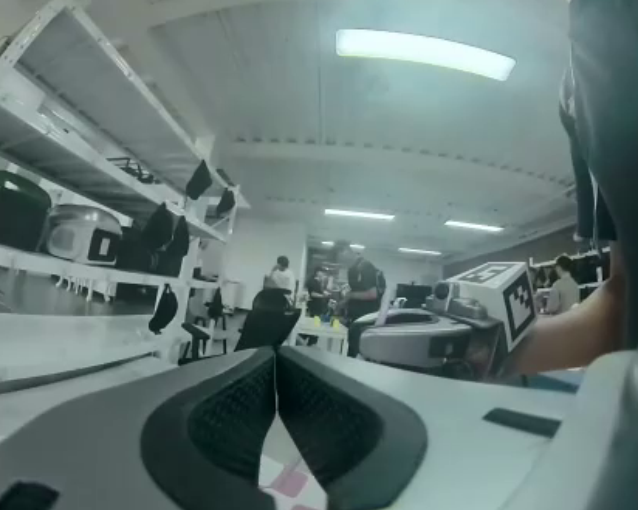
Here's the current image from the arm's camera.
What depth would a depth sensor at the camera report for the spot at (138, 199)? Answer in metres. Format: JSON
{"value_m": 1.0}
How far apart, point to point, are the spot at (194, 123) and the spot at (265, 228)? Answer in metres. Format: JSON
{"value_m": 3.5}
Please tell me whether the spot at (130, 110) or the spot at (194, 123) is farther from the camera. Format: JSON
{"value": "spot at (194, 123)"}
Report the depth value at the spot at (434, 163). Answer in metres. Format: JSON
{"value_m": 2.9}
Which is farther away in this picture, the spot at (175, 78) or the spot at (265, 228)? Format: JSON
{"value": "spot at (265, 228)"}
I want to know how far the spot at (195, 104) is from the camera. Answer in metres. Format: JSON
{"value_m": 1.9}
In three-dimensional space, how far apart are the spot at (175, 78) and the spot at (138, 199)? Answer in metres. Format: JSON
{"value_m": 1.4}
